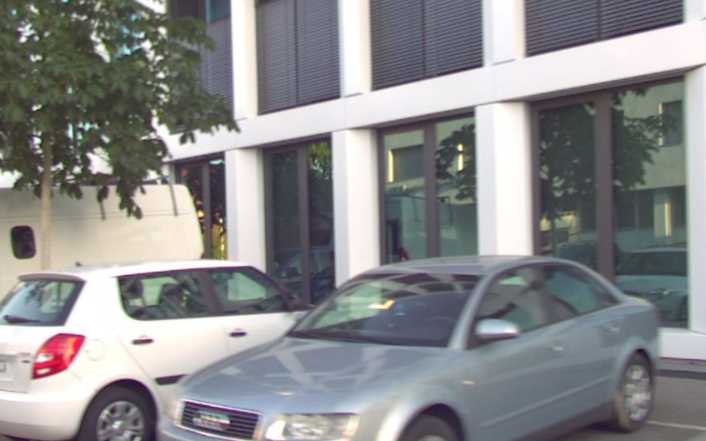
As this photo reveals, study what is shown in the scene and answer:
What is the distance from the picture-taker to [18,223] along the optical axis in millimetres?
10219

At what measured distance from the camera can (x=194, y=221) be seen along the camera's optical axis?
40.1 feet

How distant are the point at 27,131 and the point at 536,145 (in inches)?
251

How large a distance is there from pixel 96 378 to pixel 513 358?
2.94 meters

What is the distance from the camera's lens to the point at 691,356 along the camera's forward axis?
370 inches

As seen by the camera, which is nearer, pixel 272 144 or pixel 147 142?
pixel 147 142

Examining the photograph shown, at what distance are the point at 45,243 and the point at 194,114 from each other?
3095 mm

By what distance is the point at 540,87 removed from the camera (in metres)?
10.8

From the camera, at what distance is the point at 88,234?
35.7ft

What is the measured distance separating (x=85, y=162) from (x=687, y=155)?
6.68 meters

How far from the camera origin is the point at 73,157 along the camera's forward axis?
8.88m

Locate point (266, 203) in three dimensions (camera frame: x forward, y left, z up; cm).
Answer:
(1477, 156, 28)

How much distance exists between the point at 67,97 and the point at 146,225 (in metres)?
4.01

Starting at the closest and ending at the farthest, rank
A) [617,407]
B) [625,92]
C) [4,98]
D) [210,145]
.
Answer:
[617,407]
[4,98]
[625,92]
[210,145]

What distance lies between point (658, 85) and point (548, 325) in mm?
5514

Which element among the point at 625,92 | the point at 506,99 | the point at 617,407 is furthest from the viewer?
the point at 506,99

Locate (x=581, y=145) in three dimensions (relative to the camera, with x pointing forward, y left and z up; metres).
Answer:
(15.98, -4.25, 1.35)

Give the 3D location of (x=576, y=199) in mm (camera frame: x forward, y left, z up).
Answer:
(16052, -4200, 374)

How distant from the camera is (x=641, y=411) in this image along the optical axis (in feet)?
21.4

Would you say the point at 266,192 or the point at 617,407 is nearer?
the point at 617,407

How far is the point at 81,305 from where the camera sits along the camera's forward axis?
6010 mm

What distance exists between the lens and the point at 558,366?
542 cm
